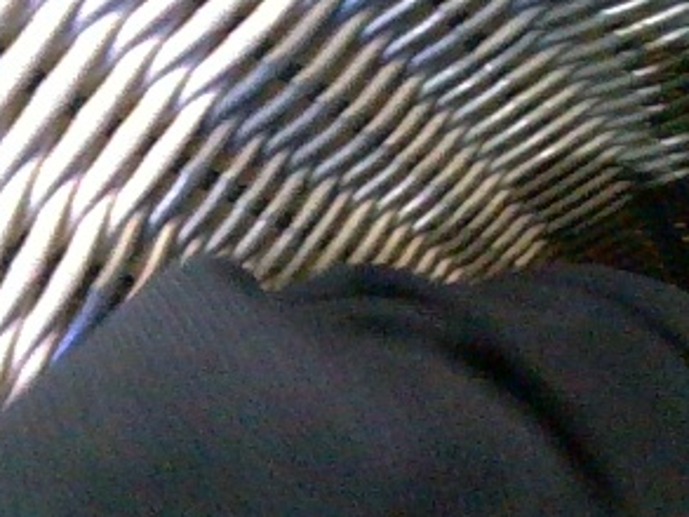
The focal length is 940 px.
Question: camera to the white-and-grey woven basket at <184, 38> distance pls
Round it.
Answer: The depth is 19 cm.

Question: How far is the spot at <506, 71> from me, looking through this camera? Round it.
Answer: 24 cm or so.

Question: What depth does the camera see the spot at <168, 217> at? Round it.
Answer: The depth is 21 cm.

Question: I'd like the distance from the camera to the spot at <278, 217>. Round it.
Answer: Approximately 23 cm.

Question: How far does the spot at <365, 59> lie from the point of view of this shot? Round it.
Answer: 22 cm from the camera.

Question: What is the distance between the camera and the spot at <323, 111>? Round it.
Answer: The camera is 22 cm from the spot at <323, 111>.

